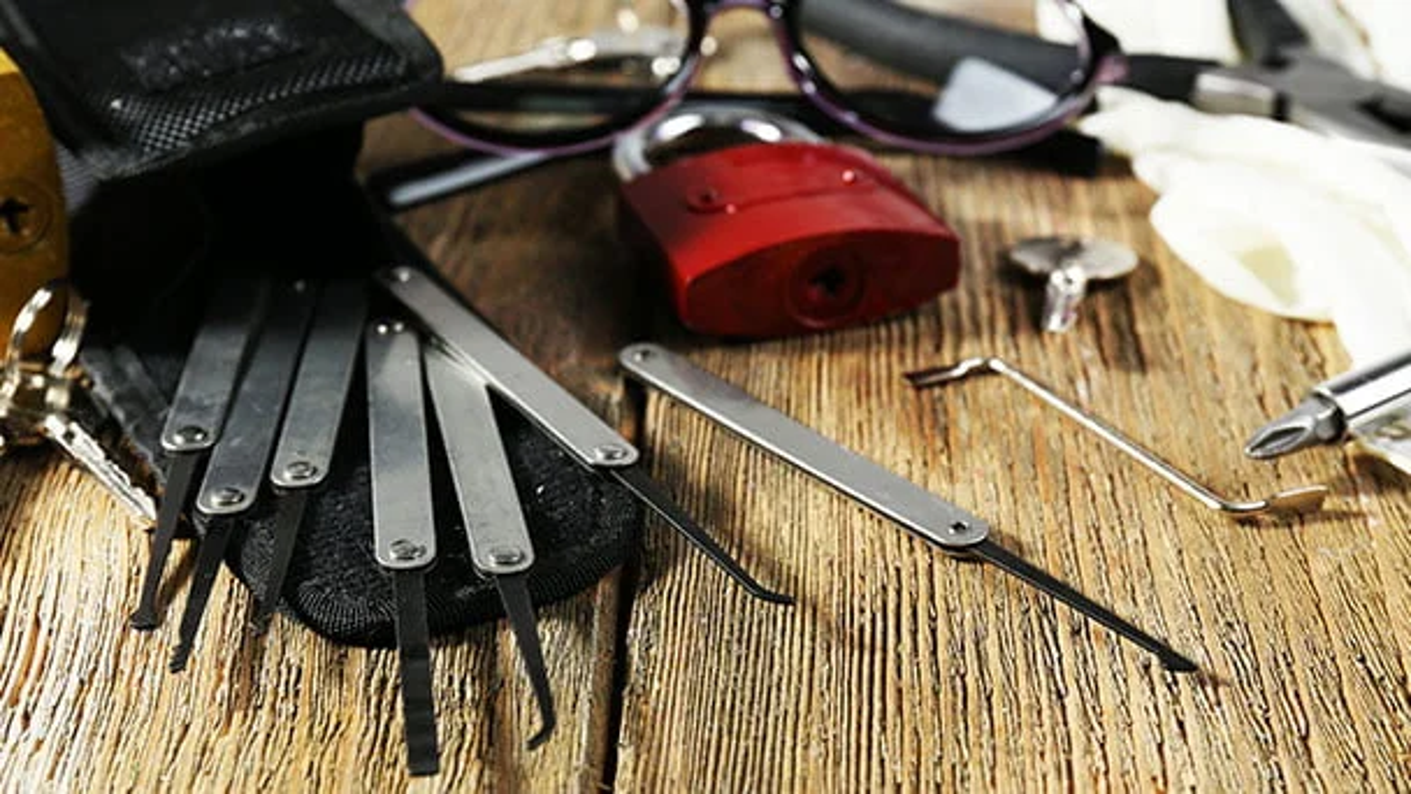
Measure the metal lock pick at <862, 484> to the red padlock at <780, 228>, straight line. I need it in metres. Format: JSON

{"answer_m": 0.057}

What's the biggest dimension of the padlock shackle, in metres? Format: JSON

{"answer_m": 0.039}

